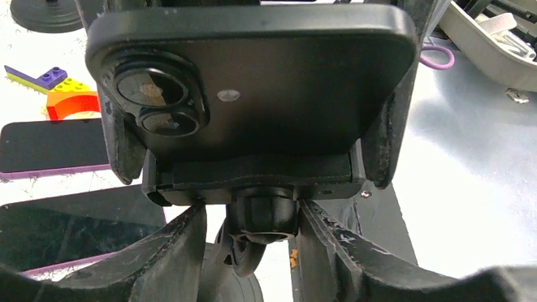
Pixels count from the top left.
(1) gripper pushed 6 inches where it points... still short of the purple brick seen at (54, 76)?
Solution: yes
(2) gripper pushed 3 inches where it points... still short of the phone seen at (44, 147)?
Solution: yes
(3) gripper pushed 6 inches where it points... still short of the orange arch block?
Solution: yes
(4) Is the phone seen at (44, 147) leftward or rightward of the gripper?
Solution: left
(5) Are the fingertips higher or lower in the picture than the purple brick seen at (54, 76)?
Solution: lower
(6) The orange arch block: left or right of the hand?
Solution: left
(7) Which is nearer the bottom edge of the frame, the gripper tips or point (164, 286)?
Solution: point (164, 286)
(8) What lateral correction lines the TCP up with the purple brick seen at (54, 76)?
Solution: left: 9.5 inches
